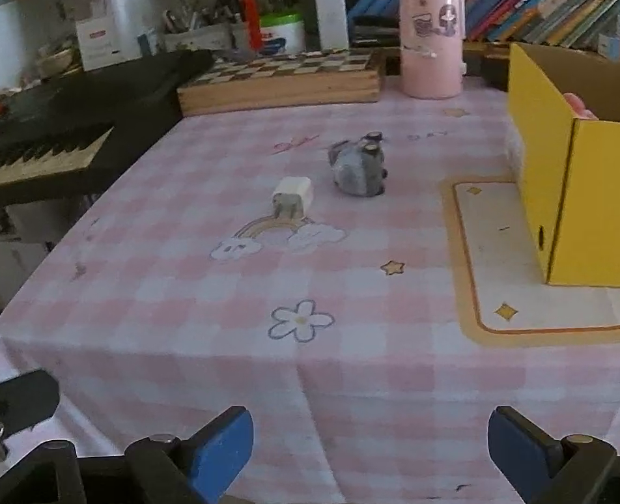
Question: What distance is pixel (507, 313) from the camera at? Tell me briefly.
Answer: Somewhere near 28.0 centimeters.

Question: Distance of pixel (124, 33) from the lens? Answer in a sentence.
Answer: It's roughly 84.8 centimeters from the lens.

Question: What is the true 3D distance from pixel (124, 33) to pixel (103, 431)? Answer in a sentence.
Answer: They're about 77.5 centimeters apart.

